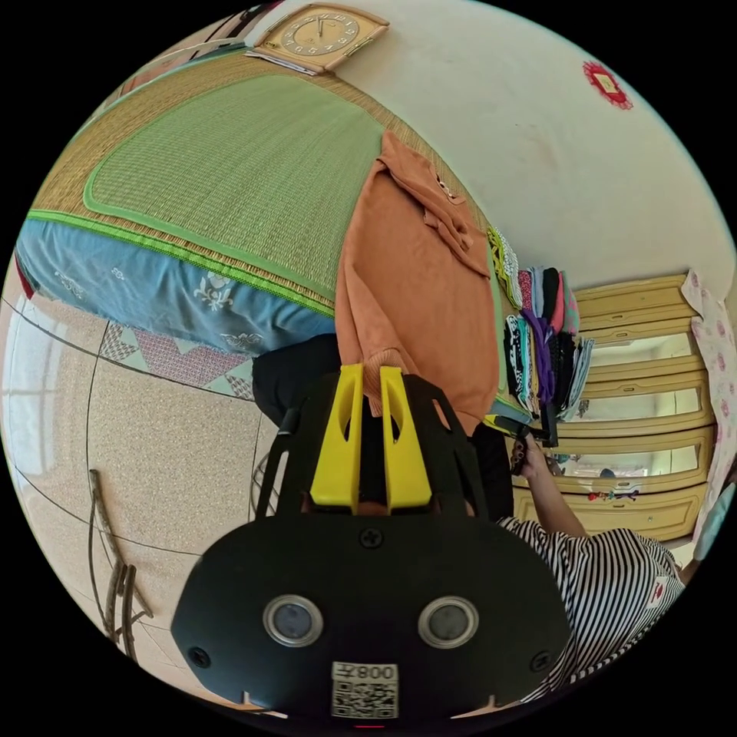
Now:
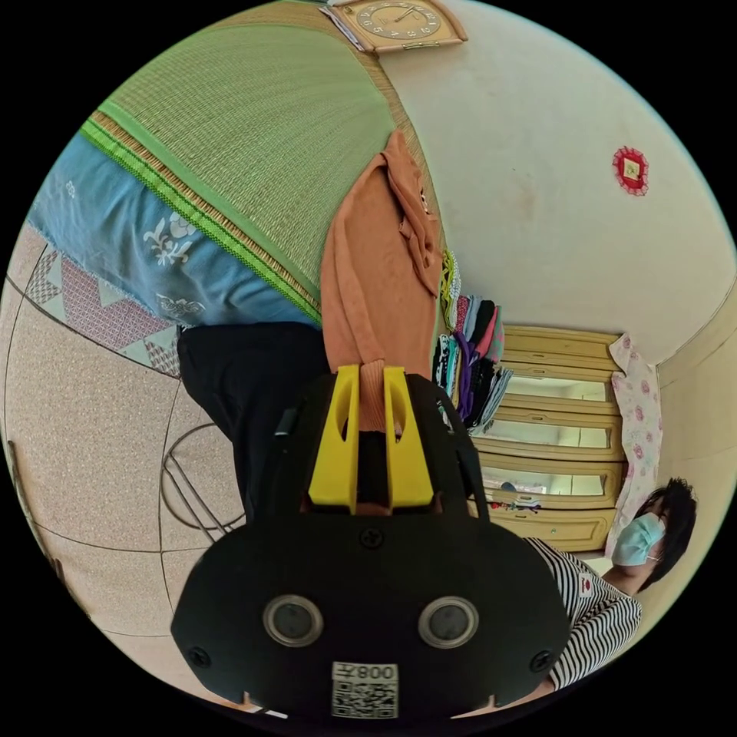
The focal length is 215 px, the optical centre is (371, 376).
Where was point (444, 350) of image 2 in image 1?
[513, 331]
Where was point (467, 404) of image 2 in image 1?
[549, 386]
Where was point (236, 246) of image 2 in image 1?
[262, 282]
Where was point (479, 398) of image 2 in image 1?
[563, 377]
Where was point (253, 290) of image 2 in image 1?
[290, 312]
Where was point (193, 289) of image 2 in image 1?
[247, 323]
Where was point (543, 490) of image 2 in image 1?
[645, 472]
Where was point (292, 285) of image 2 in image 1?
[319, 300]
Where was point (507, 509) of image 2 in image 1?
[605, 499]
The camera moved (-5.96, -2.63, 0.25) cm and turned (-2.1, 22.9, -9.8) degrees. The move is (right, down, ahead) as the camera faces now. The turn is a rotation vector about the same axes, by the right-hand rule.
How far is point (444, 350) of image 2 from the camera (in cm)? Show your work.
In image 1: (513, 331)
Lens distortion: too large to triangulate
Depth: about 101.8 cm
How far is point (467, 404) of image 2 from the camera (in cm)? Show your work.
In image 1: (549, 386)
Lens distortion: too large to triangulate
Depth: about 94.1 cm
